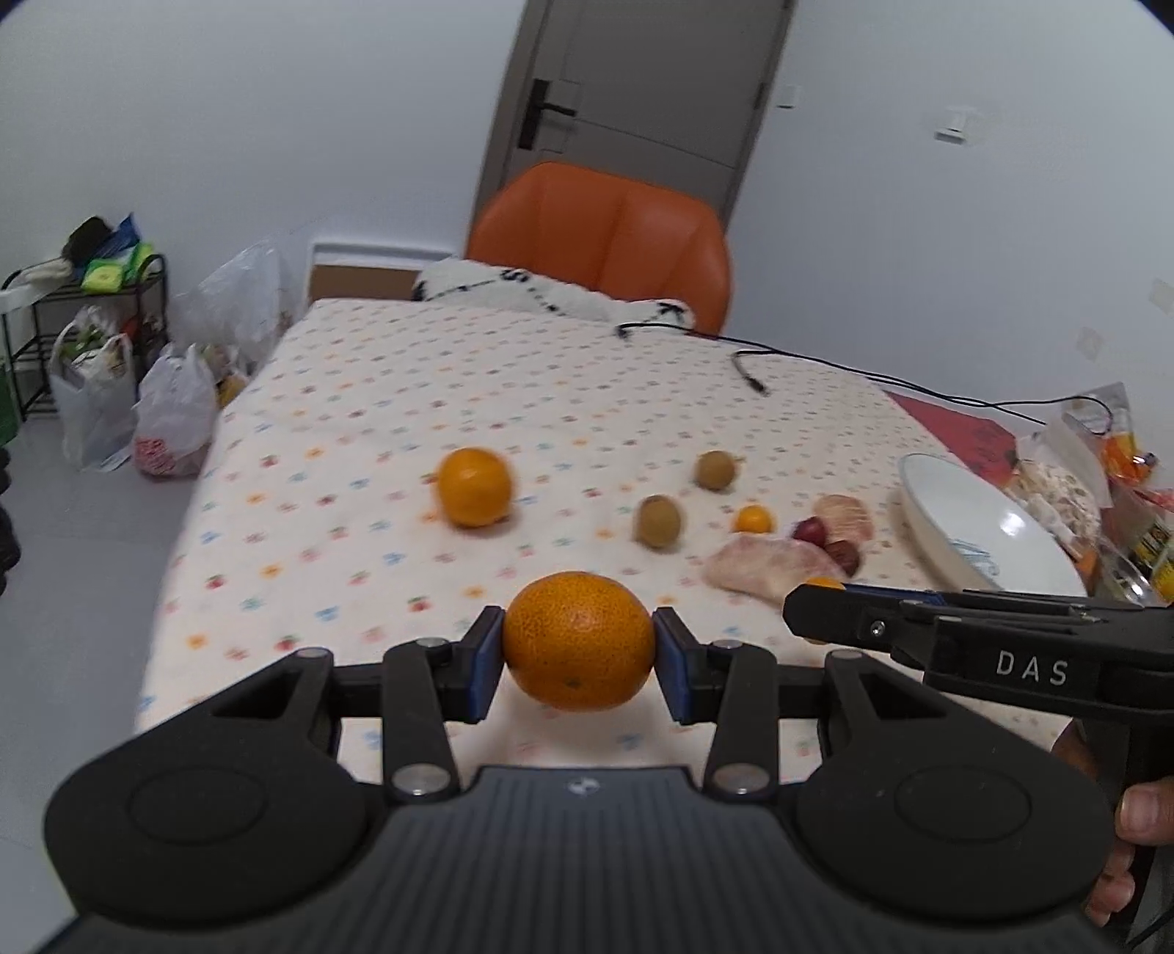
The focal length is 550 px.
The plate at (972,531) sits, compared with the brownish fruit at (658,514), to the right in the photo.
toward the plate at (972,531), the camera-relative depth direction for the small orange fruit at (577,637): farther
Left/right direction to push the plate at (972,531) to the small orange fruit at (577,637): left.
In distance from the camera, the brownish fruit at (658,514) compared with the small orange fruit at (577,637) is farther.
